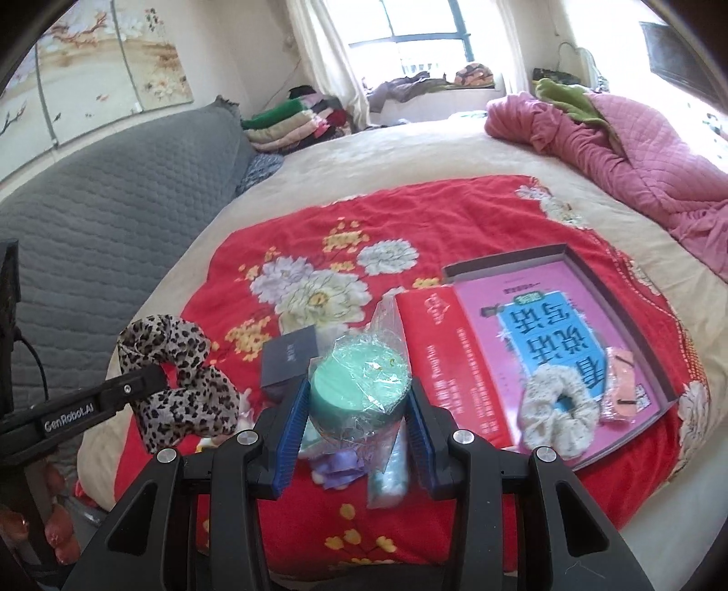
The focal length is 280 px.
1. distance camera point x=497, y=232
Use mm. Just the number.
458
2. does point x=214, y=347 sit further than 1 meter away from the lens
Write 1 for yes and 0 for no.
0
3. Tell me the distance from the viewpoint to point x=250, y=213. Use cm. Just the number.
87.4
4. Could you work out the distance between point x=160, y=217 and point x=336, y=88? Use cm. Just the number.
212.2
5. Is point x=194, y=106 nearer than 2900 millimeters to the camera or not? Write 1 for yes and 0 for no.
1
